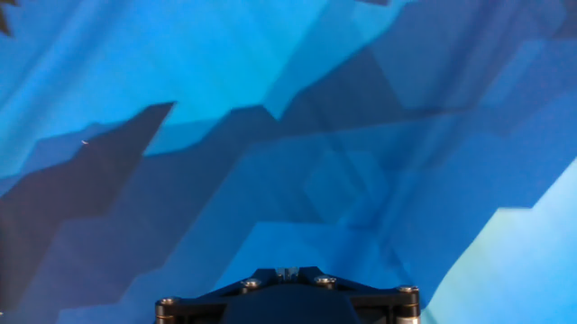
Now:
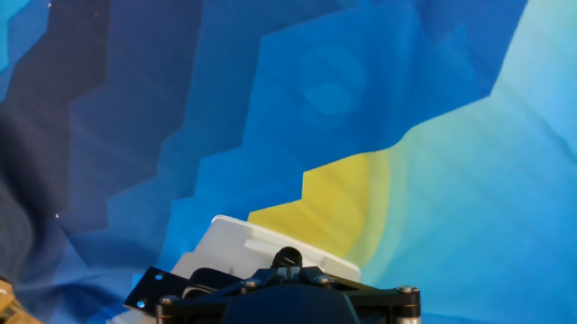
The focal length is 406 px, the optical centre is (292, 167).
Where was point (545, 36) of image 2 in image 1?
[462, 287]
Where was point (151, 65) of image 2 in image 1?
[153, 214]
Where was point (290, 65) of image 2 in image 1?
[272, 250]
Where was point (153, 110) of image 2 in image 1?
[140, 249]
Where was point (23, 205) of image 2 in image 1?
out of view
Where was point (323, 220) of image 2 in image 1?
out of view
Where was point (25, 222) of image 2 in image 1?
out of view
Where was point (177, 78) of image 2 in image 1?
[172, 231]
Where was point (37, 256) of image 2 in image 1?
out of view
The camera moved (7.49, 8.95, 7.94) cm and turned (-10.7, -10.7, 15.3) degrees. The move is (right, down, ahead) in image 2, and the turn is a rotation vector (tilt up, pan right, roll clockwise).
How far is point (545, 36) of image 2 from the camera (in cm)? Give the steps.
Match in image 1: (462, 287)
Lens distortion: small
With the camera's turn undone = (462, 287) rotated by (10.7, 10.7, -15.3) degrees = (571, 154)
Parallax in y = 154 - 36 = 118 px
Pixels from centre = 154 - 167 = -13 px
Depth = (focal length * move down - pixels from centre * move ahead) / parallax = (406 * 8.95 - (-13) * 7.94) / 118 = (3633.7 - (-103.22)) / 118 = 3736.92 / 118 = 31.7 cm
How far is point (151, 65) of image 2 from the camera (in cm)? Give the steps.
Match in image 1: (153, 214)
Lens distortion: small
With the camera's turn undone = (153, 214) rotated by (10.7, 10.7, -15.3) degrees = (240, 162)
Parallax in y = 162 - 65 = 97 px
Pixels from centre = 162 - 167 = -5 px
Depth = (focal length * move down - pixels from centre * move ahead) / parallax = (406 * 8.95 - (-5) * 7.94) / 97 = (3633.7 - (-39.7)) / 97 = 3673.4 / 97 = 37.9 cm
